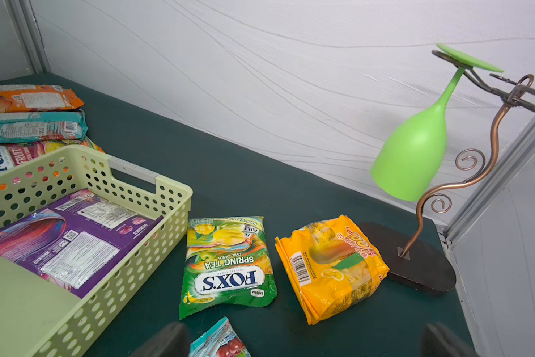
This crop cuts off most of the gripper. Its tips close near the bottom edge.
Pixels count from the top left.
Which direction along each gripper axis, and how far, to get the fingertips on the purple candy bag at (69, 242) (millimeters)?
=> left by 312, down by 104, forward by 202
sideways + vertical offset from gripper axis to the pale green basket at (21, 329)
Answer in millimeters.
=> left by 305, down by 147
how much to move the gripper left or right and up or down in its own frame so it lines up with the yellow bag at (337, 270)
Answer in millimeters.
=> right by 55, down by 176
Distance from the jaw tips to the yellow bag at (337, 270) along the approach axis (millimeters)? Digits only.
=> 235
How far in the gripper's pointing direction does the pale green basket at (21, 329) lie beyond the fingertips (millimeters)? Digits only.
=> 113
